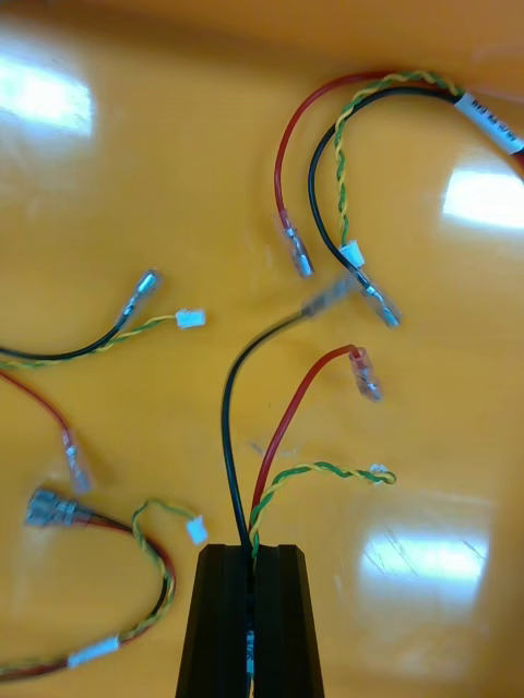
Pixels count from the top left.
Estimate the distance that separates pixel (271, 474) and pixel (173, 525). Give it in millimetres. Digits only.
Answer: 43
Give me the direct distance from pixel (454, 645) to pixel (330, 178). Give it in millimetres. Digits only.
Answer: 196
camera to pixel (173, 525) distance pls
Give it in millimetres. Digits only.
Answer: 163
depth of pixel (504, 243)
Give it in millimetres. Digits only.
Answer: 138
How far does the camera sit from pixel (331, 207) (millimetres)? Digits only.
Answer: 134
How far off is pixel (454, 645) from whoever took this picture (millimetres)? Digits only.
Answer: 182
